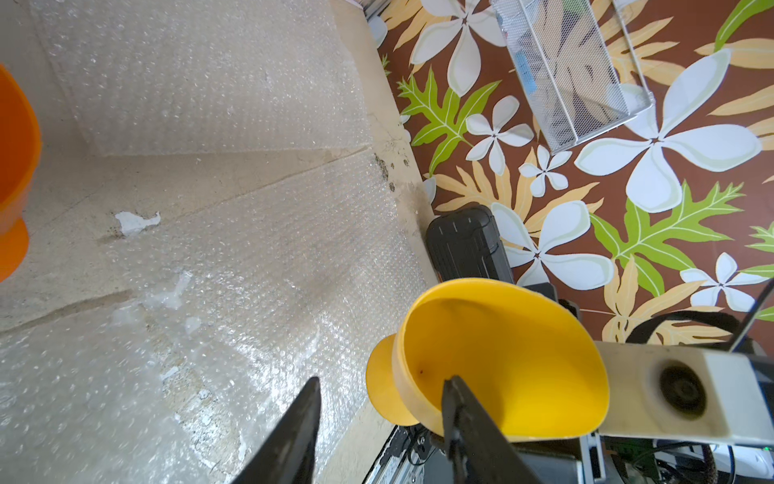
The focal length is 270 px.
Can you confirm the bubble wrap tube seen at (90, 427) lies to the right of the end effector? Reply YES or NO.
NO
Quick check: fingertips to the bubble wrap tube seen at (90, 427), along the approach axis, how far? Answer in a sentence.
The approach-axis offset between the TCP and the bubble wrap tube seen at (90, 427) is 5.4 cm.
